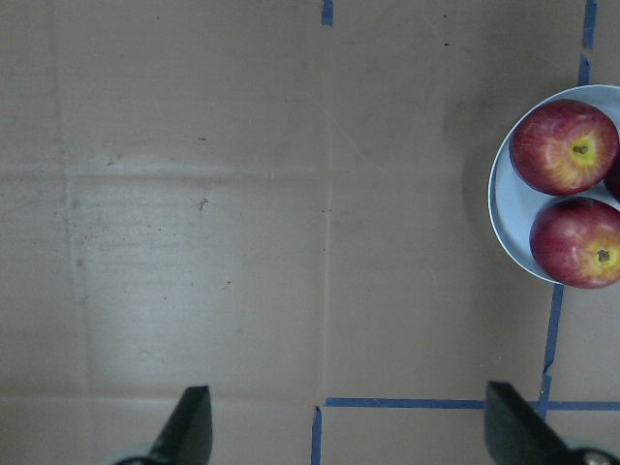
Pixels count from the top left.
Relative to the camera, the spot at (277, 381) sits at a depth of 47cm.
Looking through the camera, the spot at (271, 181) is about 43cm away.
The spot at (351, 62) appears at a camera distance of 41cm.
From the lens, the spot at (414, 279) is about 44cm away.
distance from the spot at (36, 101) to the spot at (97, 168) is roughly 8cm
